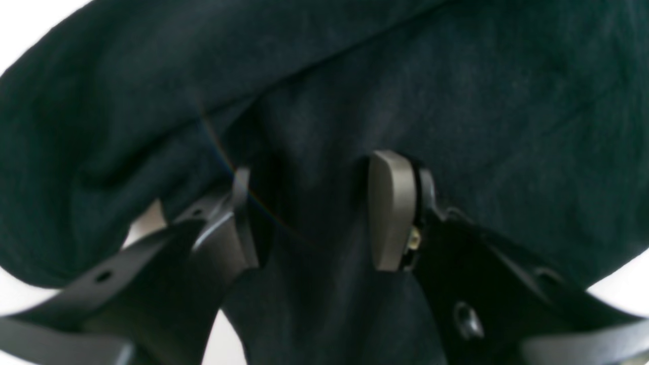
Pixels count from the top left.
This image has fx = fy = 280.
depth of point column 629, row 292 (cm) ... 13.6
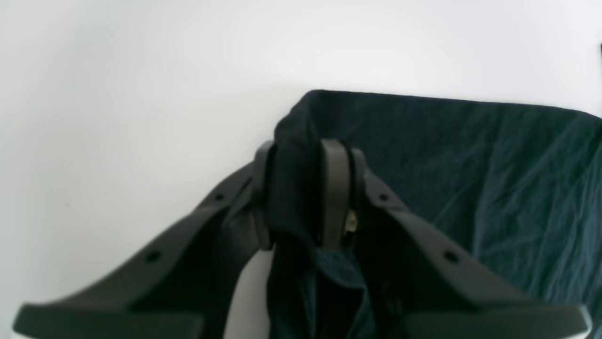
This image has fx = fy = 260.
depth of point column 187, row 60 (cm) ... 11.6
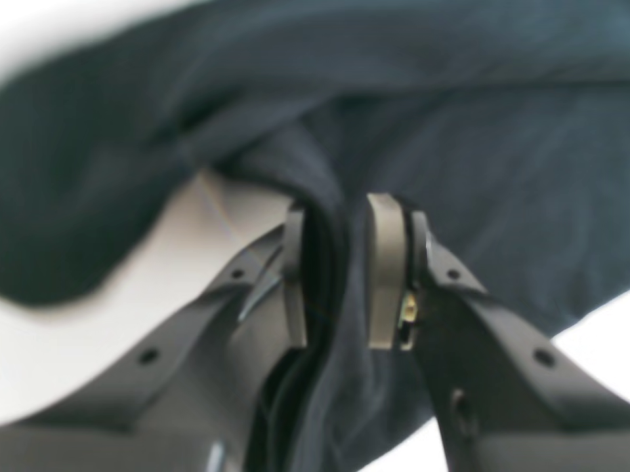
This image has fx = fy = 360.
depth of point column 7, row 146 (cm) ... 12.0
